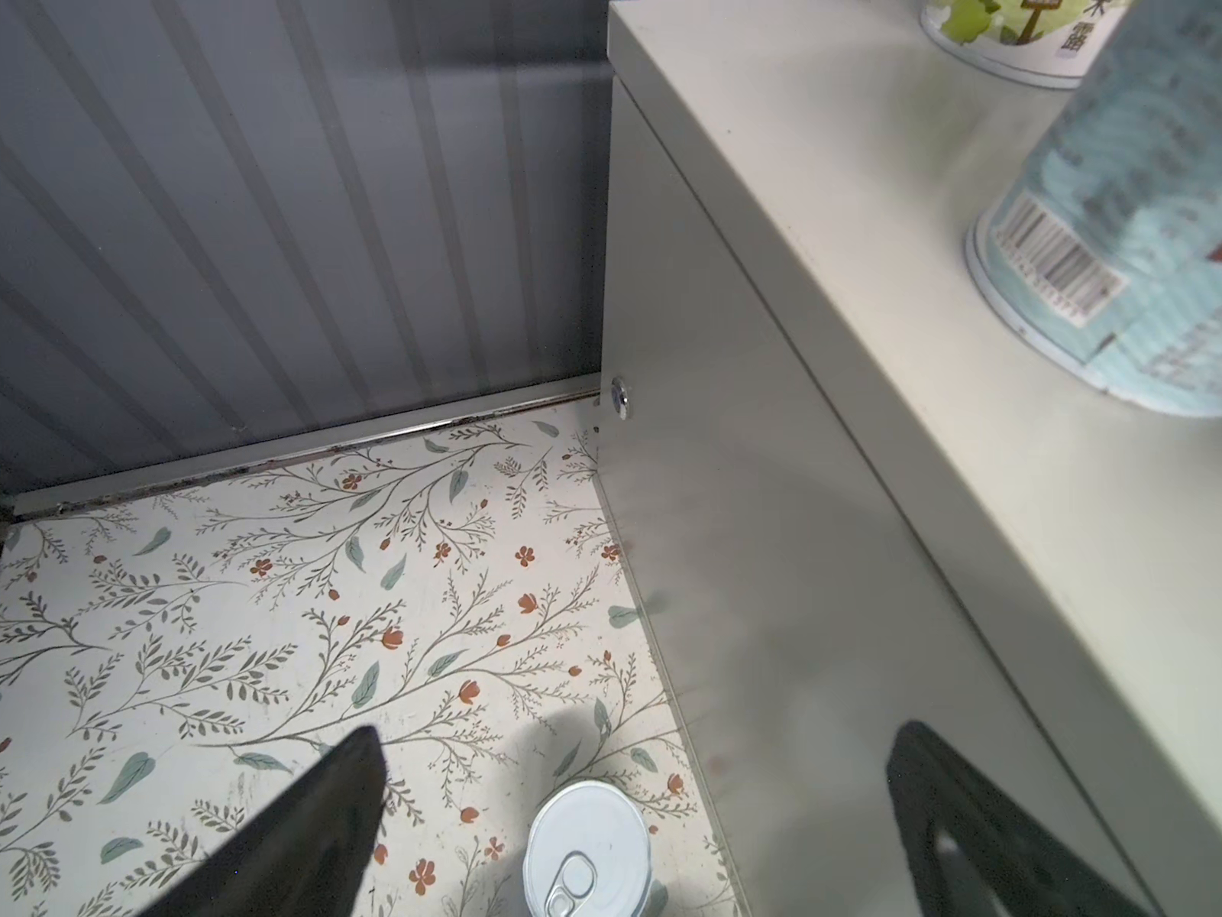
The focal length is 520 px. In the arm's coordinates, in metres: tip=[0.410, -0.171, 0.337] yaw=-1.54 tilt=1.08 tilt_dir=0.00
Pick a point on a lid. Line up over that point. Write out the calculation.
Lid: at (587, 854)
Spot straight below the gripper: (601, 820)
Gap right in the picture ≈ -0.007 m
Gap up in the picture ≈ -0.015 m
Picture right, in the arm's axes = (cos(yaw), sin(yaw)) = (cos(-1.54), sin(-1.54)) = (0.031, -1.000)
Picture up, in the arm's axes = (-sin(yaw), cos(yaw)) = (1.000, 0.031)
Move = gap right × picture right + gap up × picture up = -0.007 × (0.031, -1.000) + (-0.015) × (1.000, 0.031) = (-0.015, 0.007) m
Goal = tip + move = (0.410, -0.171) + (-0.015, 0.007) = (0.395, -0.164) m
Length of the move = √((-0.015)² + 0.007²) = 0.017 m
Lined up to begin with (within 0.02 m)? 0.017 < 0.02, so yes
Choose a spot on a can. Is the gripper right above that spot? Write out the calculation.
Can: at (1168, 256)
Spot straight below the gripper: (601, 820)
Gap right in the picture ≈ 0.092 m
Gap up in the picture ≈ 0.067 m
Picture right, in the arm's axes = (cos(yaw), sin(yaw)) = (cos(-1.54), sin(-1.54)) = (0.031, -1.000)
Picture up, in the arm's axes = (-sin(yaw), cos(yaw)) = (1.000, 0.031)
Move = gap right × picture right + gap up × picture up = 0.092 × (0.031, -1.000) + 0.067 × (1.000, 0.031) = (0.070, -0.090) m
Goal = tip + move = (0.410, -0.171) + (0.070, -0.090) = (0.480, -0.261) m
Length of the move = √(0.070² + (-0.090)²) = 0.114 m
Lined up (within 0.02 m)? 0.114 ≥ 0.02, so no
